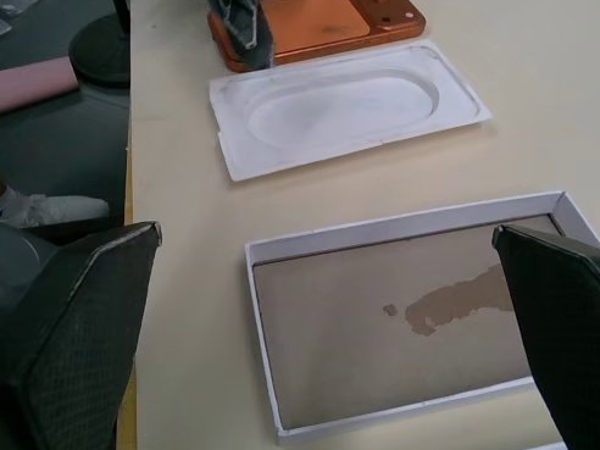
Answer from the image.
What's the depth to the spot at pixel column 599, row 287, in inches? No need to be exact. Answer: Roughly 3 inches from the viewpoint.
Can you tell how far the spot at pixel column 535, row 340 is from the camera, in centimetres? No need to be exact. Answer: 9 centimetres.
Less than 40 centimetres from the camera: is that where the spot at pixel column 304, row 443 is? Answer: yes
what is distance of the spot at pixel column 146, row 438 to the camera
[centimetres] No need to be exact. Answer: Close to 18 centimetres.
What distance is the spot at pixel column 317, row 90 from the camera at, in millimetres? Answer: Estimated at 300 millimetres.
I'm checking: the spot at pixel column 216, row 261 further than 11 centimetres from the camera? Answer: yes
